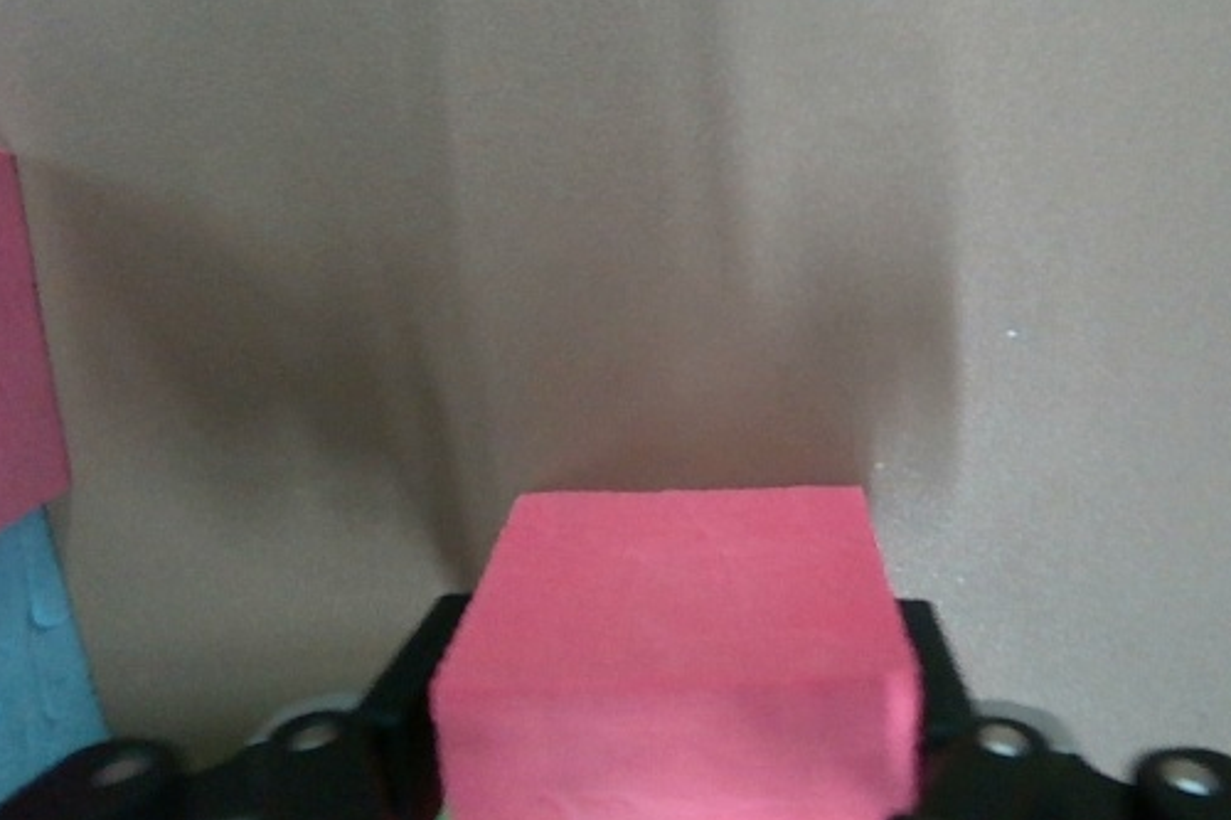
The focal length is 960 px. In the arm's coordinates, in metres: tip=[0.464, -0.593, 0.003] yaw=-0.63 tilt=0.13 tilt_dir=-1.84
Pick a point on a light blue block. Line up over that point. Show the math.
Light blue block: pixel (23, 698)
Spot straight below the gripper: (684, 674)
Gap right in the picture ≈ -0.110 m
Gap up in the picture ≈ 0.001 m
Picture right, in the arm's axes = (cos(yaw), sin(yaw)) = (cos(-0.63), sin(-0.63)) = (0.808, -0.589)
Picture up, in the arm's axes = (-sin(yaw), cos(yaw)) = (0.589, 0.808)
Move = gap right × picture right + gap up × picture up = -0.110 × (0.808, -0.589) + 0.001 × (0.589, 0.808) = (-0.088, 0.066) m
Target = tip + move = (0.464, -0.593) + (-0.088, 0.066) = (0.376, -0.527) m
Distance to move = √((-0.088)² + 0.066²) = 0.110 m
Already lined up (within 0.02 m)? 0.110 ≥ 0.02, so no
